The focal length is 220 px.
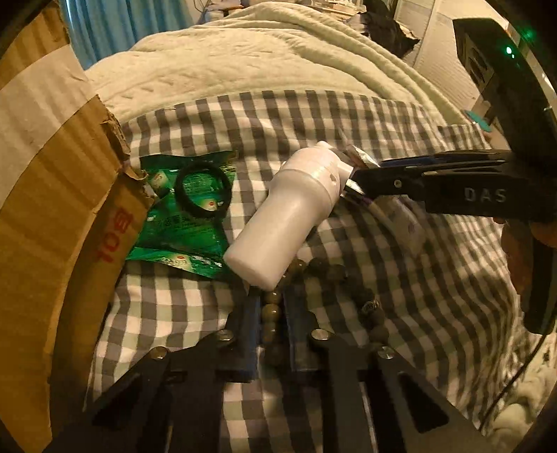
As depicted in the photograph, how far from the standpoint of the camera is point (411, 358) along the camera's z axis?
0.282 feet

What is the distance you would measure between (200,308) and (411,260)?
0.141 metres

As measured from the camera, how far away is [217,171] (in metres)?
0.135

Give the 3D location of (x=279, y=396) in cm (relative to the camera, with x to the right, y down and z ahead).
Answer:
(0.1, 7.7, 7.6)

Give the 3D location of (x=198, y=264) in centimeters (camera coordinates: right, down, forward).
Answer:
(-4.7, 2.2, 11.9)

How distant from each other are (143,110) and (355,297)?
0.225 m

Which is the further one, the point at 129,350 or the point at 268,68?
the point at 268,68

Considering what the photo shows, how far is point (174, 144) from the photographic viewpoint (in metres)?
0.149

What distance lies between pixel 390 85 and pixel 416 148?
0.120 m

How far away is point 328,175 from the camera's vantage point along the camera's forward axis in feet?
0.402

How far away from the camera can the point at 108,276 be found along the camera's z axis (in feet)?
0.283

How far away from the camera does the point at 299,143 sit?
168mm

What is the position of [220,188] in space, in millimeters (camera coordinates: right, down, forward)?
(-37, -24, 134)

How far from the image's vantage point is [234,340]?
73mm

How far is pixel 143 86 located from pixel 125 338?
0.752 ft

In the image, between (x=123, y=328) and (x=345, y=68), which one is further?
(x=345, y=68)

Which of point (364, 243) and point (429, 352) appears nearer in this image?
point (429, 352)

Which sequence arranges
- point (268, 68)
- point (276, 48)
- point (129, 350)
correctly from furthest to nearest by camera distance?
point (276, 48) > point (268, 68) > point (129, 350)

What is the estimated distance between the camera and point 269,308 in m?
0.102

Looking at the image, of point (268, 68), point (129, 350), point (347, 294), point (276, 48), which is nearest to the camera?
point (129, 350)

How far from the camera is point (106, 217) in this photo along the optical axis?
0.080 m

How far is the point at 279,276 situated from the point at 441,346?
112 mm

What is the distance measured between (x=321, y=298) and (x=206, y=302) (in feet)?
0.217
